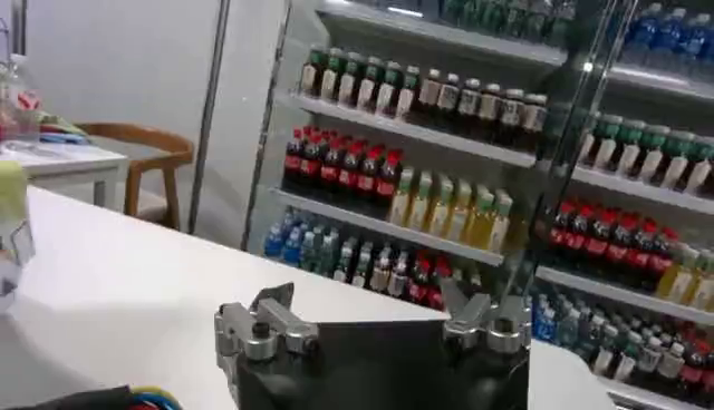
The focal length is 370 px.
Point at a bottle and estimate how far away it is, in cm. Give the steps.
Pixel: (387, 96)
Edge pixels: (384, 115), (394, 63)
Size in pixels = √((394 - 384)² + (115 - 63)²) = 53 px
Physical size ≈ 18.2 cm
Depth = focal length · physical size / size in pixels = 370 · 18.2 / 53 = 127.1 cm
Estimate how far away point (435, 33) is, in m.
1.222
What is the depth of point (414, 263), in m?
1.455
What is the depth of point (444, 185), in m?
1.314
